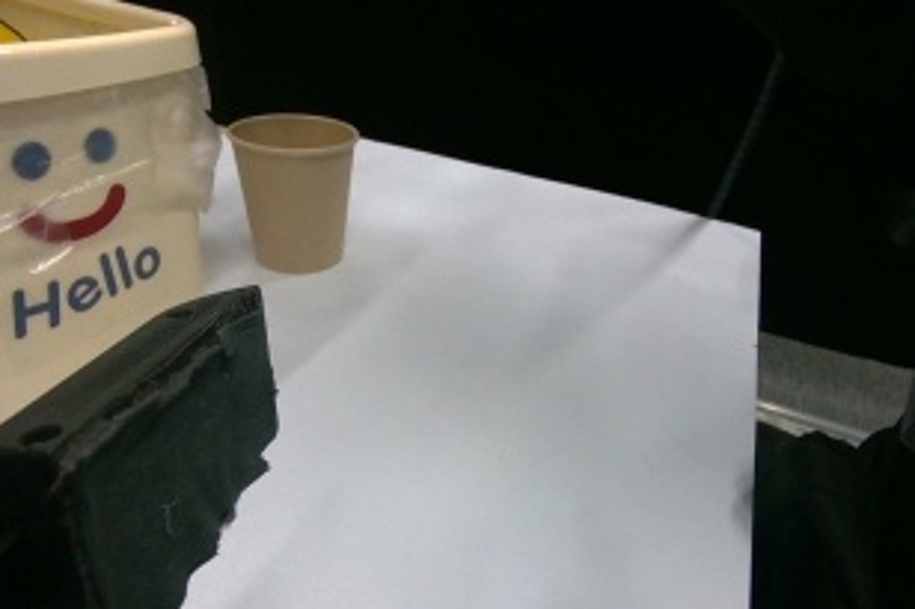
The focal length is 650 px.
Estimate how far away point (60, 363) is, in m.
0.263
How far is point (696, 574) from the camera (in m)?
0.239
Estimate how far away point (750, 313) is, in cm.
43.1
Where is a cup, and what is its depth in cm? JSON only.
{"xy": [295, 224], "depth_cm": 37.7}
